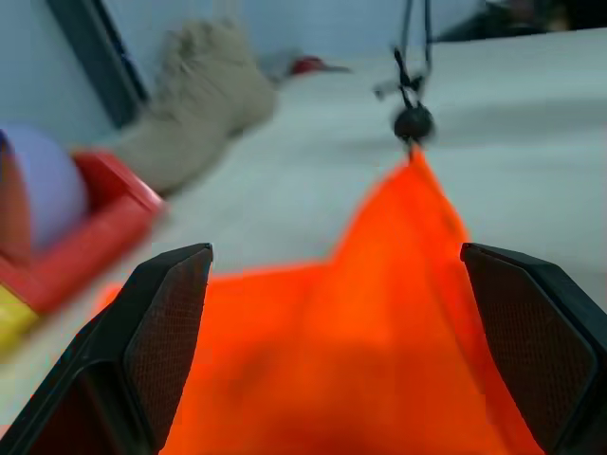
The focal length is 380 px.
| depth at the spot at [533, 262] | 7.7cm |
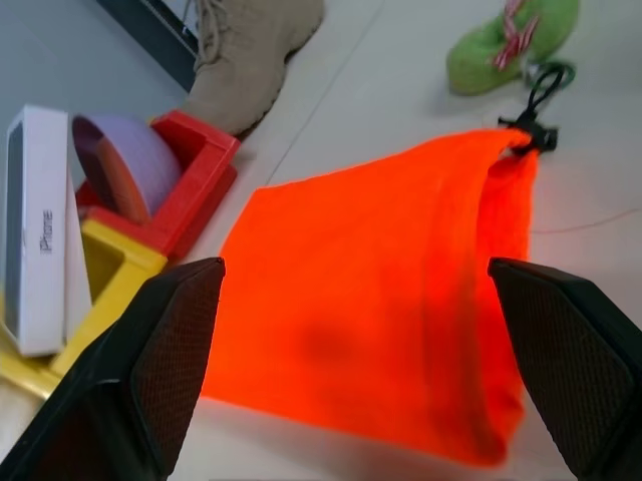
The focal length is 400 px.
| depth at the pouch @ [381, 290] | 15.8cm |
